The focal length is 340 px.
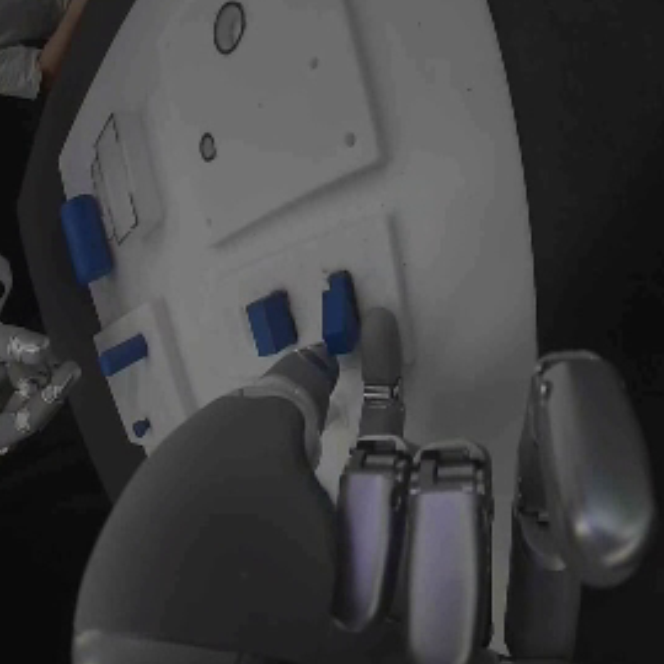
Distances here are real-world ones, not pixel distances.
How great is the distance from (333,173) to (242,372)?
10.9cm

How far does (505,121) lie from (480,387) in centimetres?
8.5

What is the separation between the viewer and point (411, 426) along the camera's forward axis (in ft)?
0.51

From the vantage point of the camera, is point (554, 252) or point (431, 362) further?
point (431, 362)

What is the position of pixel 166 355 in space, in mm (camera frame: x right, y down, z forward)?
(-125, 10, 233)

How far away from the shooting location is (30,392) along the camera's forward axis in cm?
21.2

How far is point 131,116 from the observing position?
19.4 centimetres

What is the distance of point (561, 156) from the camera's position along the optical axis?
3.96 inches

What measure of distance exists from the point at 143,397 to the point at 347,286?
227mm

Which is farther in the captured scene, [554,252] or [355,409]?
[355,409]

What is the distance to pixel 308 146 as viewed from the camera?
5.43 inches

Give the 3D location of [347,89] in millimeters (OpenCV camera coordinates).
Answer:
(7, -78, 123)

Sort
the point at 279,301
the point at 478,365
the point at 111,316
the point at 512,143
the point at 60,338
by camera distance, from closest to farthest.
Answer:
the point at 512,143 < the point at 478,365 < the point at 279,301 < the point at 111,316 < the point at 60,338

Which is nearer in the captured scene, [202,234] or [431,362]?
[431,362]

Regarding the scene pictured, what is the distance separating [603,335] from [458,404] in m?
0.07

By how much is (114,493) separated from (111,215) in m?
0.48

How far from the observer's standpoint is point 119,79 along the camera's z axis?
206mm

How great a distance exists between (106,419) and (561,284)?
51.8 centimetres

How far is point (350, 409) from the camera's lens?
0.561 feet

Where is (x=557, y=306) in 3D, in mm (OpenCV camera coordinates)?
(86, -11, 112)

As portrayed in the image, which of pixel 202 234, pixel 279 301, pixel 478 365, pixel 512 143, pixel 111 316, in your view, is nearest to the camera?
pixel 512 143

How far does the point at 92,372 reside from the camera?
1.274 feet

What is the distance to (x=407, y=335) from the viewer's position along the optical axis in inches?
5.51
